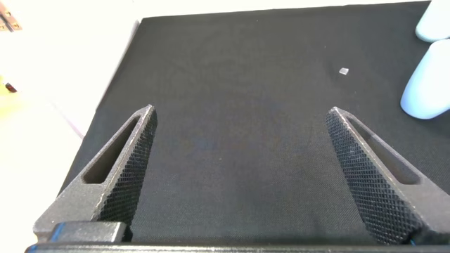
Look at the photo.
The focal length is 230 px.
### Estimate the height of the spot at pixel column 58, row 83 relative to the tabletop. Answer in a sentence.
Measured up from the tabletop, the spot at pixel column 58, row 83 is at 6.4 cm.

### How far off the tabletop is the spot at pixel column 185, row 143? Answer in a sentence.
Relative to the tabletop, the height of the spot at pixel column 185, row 143 is 0.0 cm.

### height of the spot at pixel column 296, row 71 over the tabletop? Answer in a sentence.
The spot at pixel column 296, row 71 is 0.0 cm above the tabletop.

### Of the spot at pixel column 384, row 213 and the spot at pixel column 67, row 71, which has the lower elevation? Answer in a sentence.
The one that's lower is the spot at pixel column 67, row 71.

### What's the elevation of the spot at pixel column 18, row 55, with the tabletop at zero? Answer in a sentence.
Relative to the tabletop, the height of the spot at pixel column 18, row 55 is 12.7 cm.

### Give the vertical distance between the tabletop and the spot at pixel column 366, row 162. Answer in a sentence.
The spot at pixel column 366, row 162 is 22.1 cm above the tabletop.

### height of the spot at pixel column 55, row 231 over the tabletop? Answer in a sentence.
Measured up from the tabletop, the spot at pixel column 55, row 231 is at 24.0 cm.

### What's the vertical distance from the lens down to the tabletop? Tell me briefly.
The lens's height over the tabletop is 30.3 cm.

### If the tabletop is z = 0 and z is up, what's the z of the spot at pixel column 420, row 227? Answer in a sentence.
Measured up from the tabletop, the spot at pixel column 420, row 227 is at 23.1 cm.

